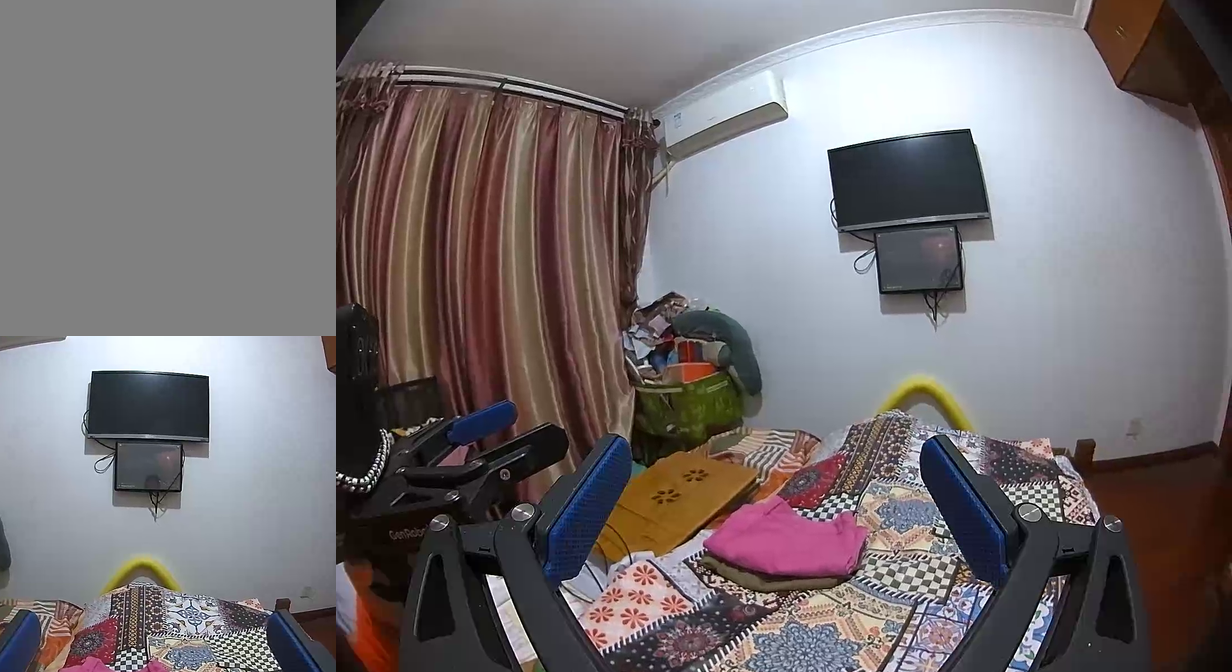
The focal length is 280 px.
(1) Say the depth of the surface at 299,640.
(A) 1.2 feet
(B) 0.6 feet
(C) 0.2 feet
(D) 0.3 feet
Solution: (D)
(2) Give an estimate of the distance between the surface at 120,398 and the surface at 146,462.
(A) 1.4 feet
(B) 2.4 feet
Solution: (A)
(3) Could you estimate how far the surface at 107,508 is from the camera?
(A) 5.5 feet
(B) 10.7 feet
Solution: (A)
